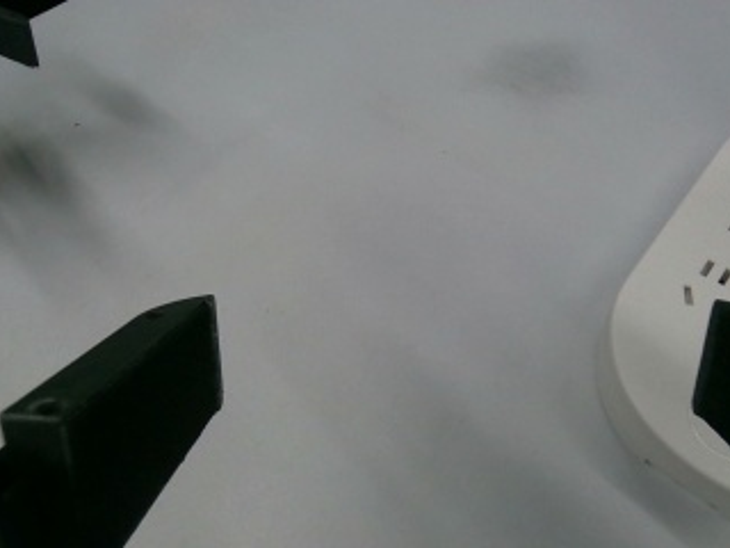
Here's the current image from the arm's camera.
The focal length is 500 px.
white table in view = yes
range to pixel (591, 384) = 18.5 centimeters
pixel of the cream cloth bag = can't see any cream cloth bag
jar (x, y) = no jar in this image
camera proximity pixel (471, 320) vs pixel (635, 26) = pixel (471, 320)
